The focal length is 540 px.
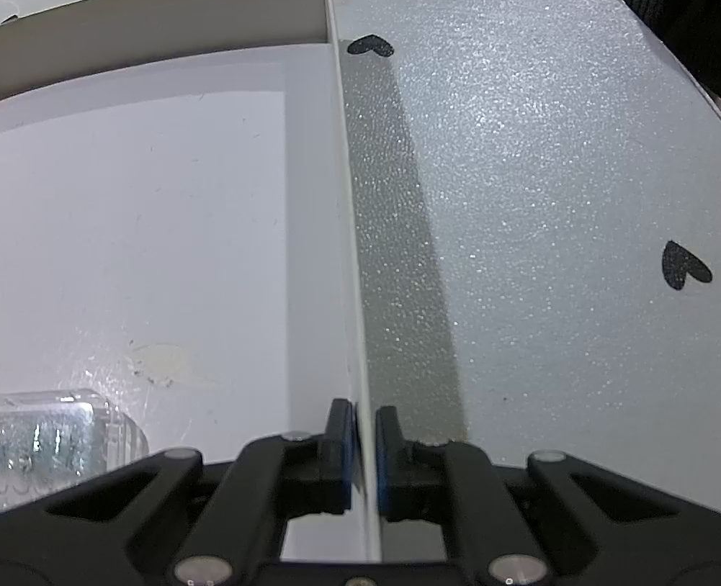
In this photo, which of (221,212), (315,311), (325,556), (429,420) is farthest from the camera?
(221,212)

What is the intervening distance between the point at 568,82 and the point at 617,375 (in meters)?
0.18

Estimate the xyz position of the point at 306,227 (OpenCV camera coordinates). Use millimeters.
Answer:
(-22, -27, 220)

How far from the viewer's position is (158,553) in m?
0.06

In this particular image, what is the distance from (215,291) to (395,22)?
0.725 ft

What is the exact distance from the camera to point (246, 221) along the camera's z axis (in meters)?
0.22

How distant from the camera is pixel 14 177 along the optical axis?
246mm

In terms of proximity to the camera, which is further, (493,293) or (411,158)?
(411,158)

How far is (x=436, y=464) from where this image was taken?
3.66 inches

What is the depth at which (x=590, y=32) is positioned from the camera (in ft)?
1.03

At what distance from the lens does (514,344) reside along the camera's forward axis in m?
0.19

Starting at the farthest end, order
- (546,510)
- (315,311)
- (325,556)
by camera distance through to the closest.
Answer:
(315,311)
(325,556)
(546,510)

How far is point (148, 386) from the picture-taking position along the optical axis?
18.1 centimetres

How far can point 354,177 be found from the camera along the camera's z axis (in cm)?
23.6

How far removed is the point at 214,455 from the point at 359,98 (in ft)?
0.63

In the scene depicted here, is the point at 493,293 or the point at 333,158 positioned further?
the point at 333,158

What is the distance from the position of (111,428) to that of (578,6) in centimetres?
39.7

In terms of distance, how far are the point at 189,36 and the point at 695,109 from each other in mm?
316

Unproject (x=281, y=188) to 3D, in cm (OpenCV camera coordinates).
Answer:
(-3.5, -4.6, 23.2)

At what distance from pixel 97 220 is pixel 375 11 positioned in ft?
0.74

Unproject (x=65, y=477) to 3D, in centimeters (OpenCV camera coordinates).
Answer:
(-10.1, 6.4, 15.7)

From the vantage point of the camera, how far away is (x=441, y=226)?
0.723 feet
